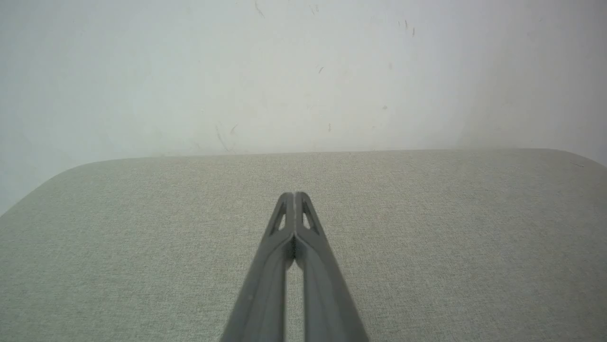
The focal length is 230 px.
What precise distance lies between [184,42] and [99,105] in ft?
0.851

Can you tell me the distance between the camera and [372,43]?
464 millimetres

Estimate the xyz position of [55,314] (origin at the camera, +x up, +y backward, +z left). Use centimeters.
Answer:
(-13.0, -18.7, 21.4)

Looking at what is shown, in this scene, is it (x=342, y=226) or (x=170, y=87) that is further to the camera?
(x=170, y=87)

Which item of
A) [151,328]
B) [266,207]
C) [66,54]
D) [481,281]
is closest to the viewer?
[151,328]

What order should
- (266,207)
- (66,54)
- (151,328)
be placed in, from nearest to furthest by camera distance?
(151,328)
(266,207)
(66,54)

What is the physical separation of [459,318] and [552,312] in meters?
0.087

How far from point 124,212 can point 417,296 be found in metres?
0.347

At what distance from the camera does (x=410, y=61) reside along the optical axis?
19.09 inches

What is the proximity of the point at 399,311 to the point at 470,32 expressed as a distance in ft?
1.765

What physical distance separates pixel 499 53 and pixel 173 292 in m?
0.700

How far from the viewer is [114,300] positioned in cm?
19.7

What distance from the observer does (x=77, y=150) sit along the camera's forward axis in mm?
573

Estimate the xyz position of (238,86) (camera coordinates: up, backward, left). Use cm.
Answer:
(16.8, -50.3, 13.6)

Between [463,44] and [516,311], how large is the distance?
0.493 m

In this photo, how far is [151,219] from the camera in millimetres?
283

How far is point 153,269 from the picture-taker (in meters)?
0.223

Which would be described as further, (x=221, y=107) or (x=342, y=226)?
(x=221, y=107)

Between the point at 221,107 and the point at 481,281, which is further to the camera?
the point at 221,107

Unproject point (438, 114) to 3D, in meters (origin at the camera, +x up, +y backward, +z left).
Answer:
(0.120, -0.557, -0.330)

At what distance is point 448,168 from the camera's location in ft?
1.237

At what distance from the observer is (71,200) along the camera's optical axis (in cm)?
32.3

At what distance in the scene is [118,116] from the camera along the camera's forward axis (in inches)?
20.85
